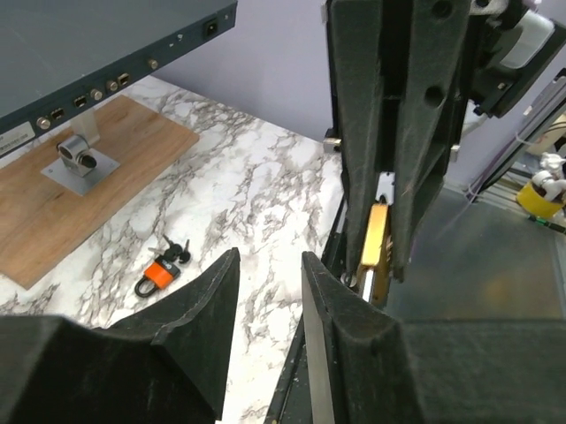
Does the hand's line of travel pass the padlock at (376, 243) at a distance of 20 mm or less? No.
